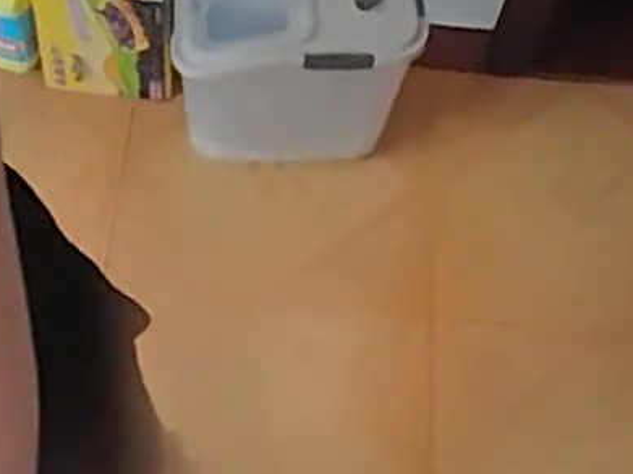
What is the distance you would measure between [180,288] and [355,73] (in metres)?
0.42

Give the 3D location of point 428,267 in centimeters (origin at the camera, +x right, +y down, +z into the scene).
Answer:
(16.9, 4.8, 160.2)

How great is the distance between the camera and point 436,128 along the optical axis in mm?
1643

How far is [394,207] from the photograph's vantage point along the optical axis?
1.62 meters

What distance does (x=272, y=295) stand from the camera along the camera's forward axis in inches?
62.62

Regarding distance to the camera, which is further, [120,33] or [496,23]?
[496,23]

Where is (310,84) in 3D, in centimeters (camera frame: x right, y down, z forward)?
(-1.0, -20.9, 143.9)

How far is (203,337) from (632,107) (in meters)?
0.76

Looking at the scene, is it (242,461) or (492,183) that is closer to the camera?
(242,461)

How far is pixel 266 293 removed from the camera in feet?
5.22

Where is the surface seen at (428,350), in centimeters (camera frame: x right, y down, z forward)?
(16.7, 17.1, 157.5)

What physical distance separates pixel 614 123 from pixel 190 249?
68.3cm

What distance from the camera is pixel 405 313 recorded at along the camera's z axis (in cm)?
158.8

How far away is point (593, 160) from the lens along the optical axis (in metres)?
1.64

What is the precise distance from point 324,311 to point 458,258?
0.22 meters

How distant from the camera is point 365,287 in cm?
159.8

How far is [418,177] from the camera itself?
1.62 meters

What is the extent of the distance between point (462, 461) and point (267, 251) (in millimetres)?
427

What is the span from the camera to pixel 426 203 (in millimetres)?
1616

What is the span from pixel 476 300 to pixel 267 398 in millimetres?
349

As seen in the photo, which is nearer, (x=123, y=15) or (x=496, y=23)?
(x=123, y=15)
